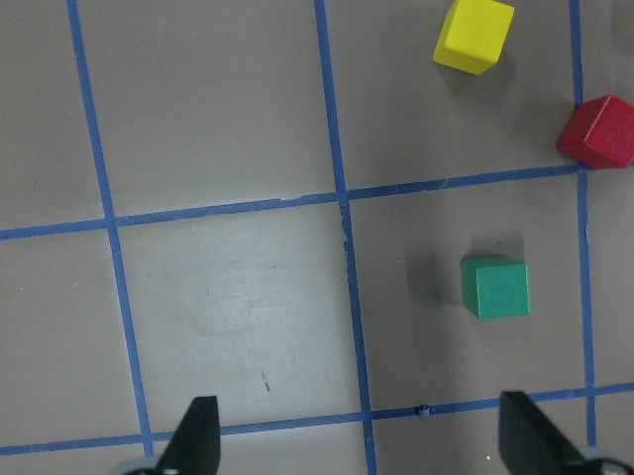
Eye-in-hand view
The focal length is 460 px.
What's the distance from my viewpoint to the point at (x=278, y=275)? Reply in plain English.
=> Along the camera's viewing axis, the point at (x=278, y=275) is 47.7 cm out.
What's the range from the camera to the point at (x=308, y=102)? Reply in plain English.
=> Relative to the camera, the point at (x=308, y=102) sits at a depth of 44.8 cm.
Find the distance between the point at (x=311, y=454) and the point at (x=298, y=21). Reply in plain English.
=> The 3D distance between the point at (x=311, y=454) and the point at (x=298, y=21) comes to 44.7 cm.
Depth comparison between the point at (x=298, y=21) and the point at (x=311, y=454): which is farther? Reply in plain English.
=> Given the point at (x=298, y=21) and the point at (x=311, y=454), the farther one from the lens is the point at (x=311, y=454).
Guess how far the point at (x=249, y=203) is from the lens. Reply in plain English.
=> The point at (x=249, y=203) sits 46.5 cm from the camera.
Find the depth of the point at (x=251, y=165). Reply in plain English.
=> The distance between the lens and the point at (x=251, y=165) is 45.9 cm.
